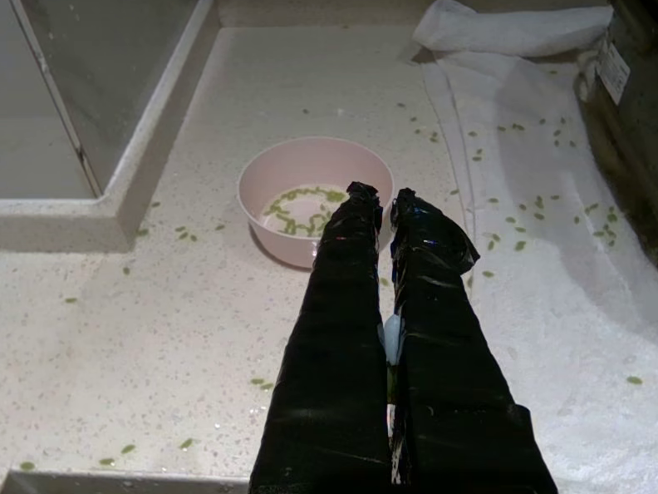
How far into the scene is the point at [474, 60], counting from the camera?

59.9 cm

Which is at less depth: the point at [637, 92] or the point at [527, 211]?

The point at [637, 92]

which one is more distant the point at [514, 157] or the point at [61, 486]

The point at [514, 157]

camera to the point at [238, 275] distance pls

41.0 cm

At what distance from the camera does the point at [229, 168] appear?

49.5 cm

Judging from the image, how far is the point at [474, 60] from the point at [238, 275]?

37.4 cm

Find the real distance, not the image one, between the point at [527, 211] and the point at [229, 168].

26.2 cm

